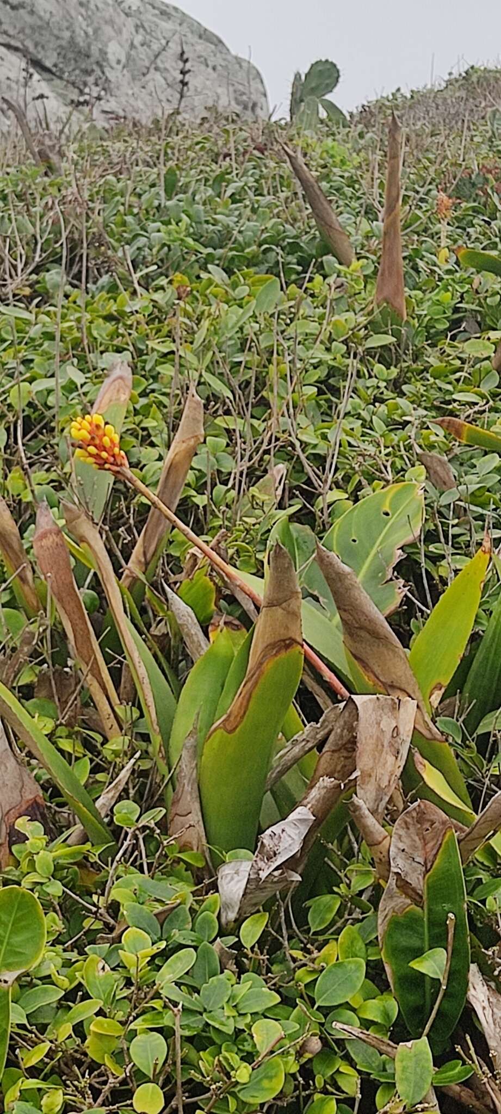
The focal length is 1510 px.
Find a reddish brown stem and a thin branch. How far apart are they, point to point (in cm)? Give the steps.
Reddish brown stem: at (225, 570), depth ≈ 133.6 cm
Thin branch: at (444, 973), depth ≈ 122.3 cm
Difference across the image ≈ 37.1 cm
Depth difference = 133.6 - 122.3 = 11.3 cm
Straight-line distance = √(difference across the image² + depth difference²) = √(37.1² + 11.3²) = 38.8 cm
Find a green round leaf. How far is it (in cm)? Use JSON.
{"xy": [413, 1071], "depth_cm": 116.3}
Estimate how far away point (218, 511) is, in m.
1.887
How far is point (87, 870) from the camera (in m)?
1.407
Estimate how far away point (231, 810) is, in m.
1.377
